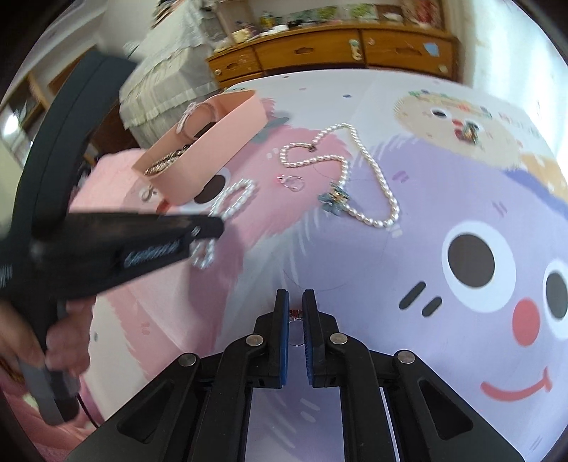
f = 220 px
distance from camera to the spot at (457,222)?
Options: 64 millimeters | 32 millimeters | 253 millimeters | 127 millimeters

127 millimeters

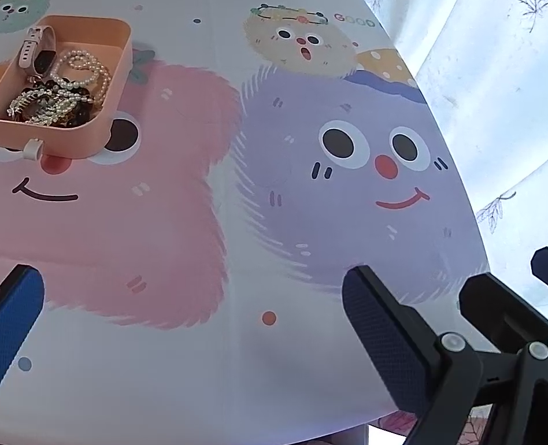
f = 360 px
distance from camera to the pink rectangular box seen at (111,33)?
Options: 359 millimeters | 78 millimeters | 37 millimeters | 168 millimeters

359 millimeters

